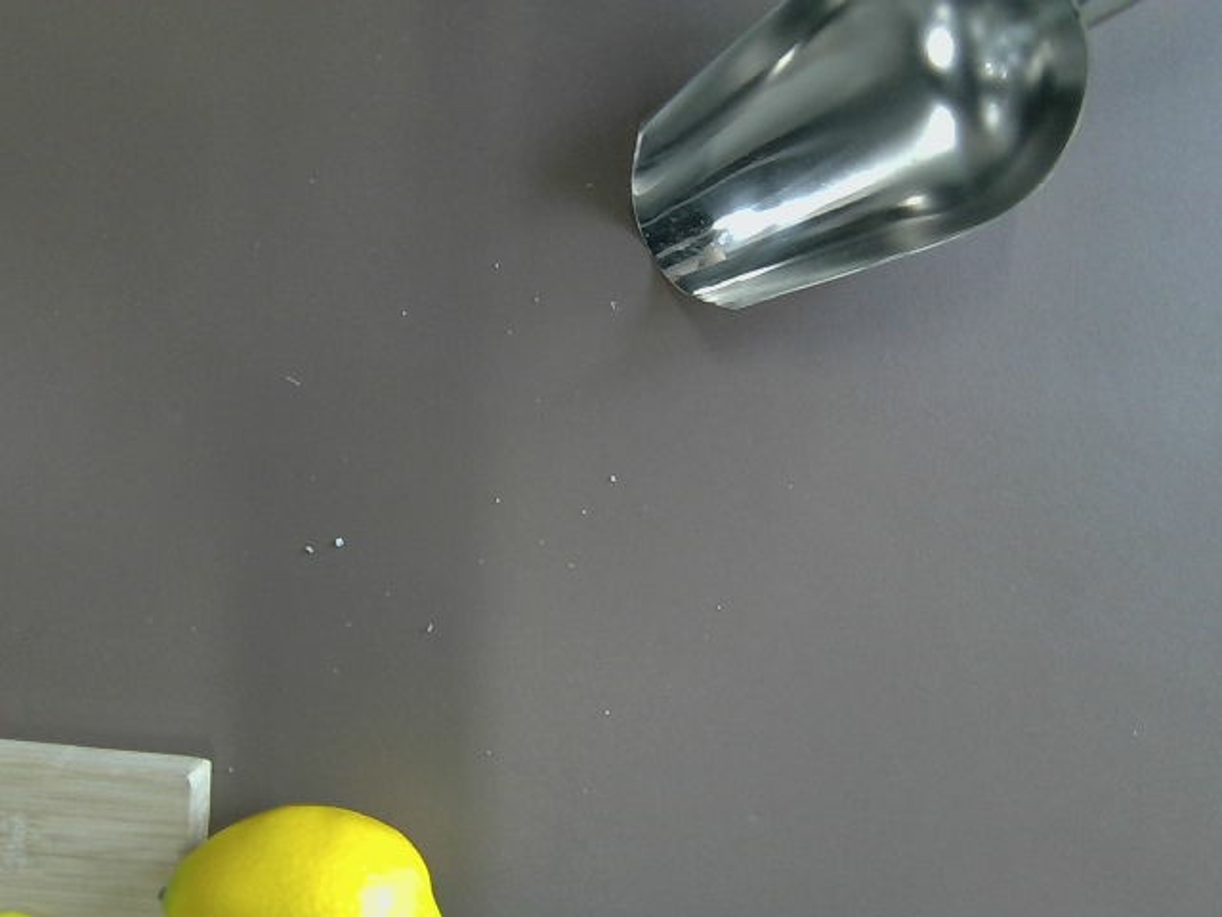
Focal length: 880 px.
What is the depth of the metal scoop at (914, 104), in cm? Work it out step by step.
Physical size ≈ 15.1 cm
Edges: (632, 197), (1087, 48)
Size in pixels = sqrt((1087 - 632)^2 + (197 - 48)^2) = 479 px
Distance from the camera = focal length * physical size / size in pixels = 880 * 15.1 / 479 = 27.7 cm
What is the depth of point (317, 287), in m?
0.322
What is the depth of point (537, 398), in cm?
32.5
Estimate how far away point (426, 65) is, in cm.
31.8
